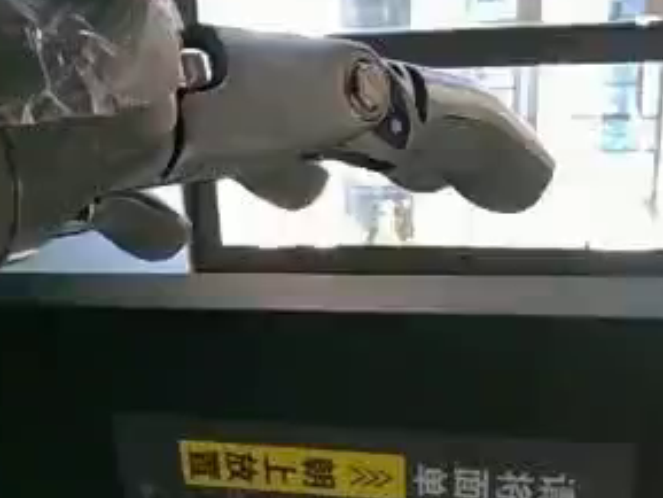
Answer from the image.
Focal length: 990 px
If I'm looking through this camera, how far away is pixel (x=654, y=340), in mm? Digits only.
347
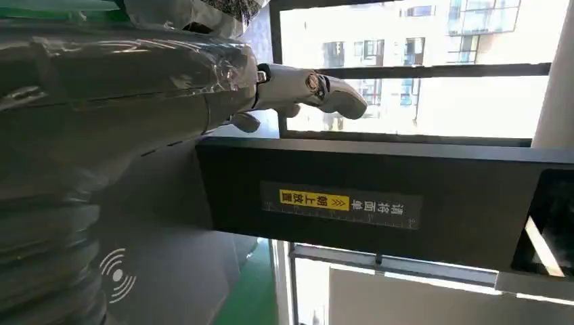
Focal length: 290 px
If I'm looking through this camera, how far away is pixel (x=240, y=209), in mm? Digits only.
432
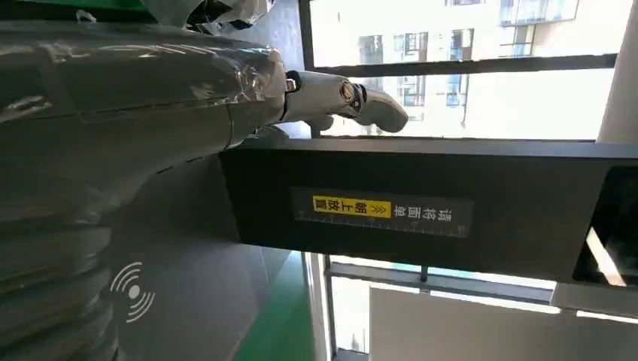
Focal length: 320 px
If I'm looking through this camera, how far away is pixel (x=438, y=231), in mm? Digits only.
363
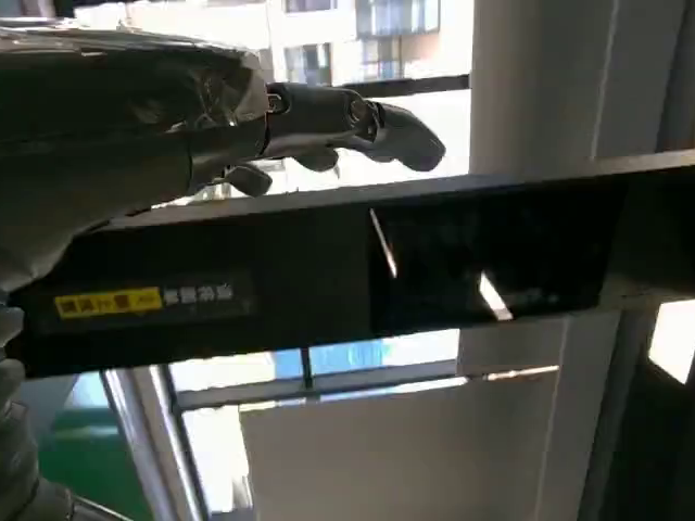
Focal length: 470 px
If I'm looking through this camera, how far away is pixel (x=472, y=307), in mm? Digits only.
460
